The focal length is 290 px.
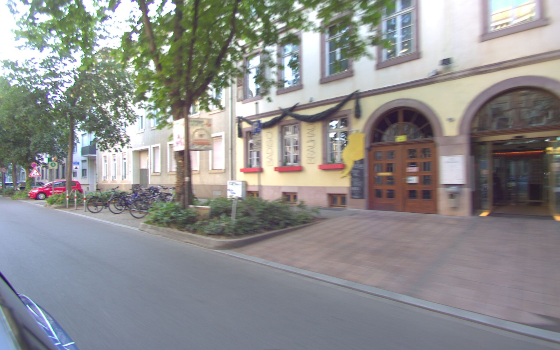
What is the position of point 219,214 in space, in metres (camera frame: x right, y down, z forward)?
(-1.53, 1.08, 7.93)

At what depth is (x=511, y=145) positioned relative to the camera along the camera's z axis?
40.8ft

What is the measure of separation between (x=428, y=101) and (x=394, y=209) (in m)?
3.75

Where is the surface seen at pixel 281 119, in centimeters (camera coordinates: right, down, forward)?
(27, -247, 1346)

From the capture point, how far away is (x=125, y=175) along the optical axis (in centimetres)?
2665

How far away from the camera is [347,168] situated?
11.3 meters

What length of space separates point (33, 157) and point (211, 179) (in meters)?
18.2

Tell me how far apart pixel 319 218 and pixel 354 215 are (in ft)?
4.17

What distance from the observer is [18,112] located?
14.8m

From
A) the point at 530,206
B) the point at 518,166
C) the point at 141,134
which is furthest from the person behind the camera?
the point at 141,134

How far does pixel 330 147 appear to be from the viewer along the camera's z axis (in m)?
12.2

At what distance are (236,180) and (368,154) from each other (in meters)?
7.38

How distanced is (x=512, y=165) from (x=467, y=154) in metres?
7.87

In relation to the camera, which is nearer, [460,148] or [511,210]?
[460,148]

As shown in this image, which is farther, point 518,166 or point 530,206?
point 518,166

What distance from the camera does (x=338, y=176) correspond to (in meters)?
11.6

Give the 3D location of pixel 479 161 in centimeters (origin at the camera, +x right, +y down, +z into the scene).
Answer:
(698, -43, 998)

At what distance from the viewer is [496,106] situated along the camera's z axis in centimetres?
989

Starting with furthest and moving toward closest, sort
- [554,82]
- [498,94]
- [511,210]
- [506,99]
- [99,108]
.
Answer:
[99,108]
[511,210]
[506,99]
[498,94]
[554,82]

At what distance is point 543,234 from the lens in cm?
627

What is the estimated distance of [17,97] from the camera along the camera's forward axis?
1529 centimetres

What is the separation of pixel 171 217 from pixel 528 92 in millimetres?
11251

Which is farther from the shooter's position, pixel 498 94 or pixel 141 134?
pixel 141 134
